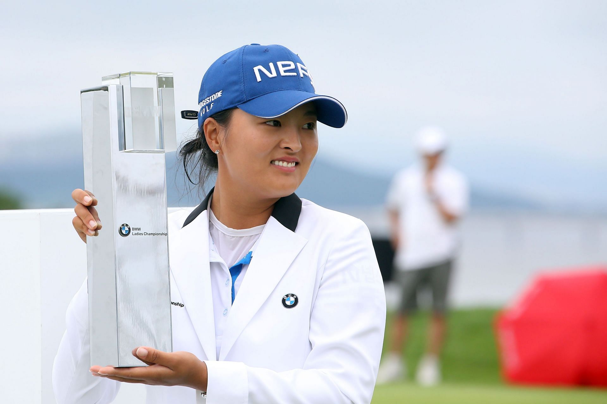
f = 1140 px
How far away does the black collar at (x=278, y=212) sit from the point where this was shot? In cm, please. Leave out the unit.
178.9
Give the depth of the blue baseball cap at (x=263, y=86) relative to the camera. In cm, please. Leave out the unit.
170.3
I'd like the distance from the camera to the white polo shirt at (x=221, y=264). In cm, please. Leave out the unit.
176.6
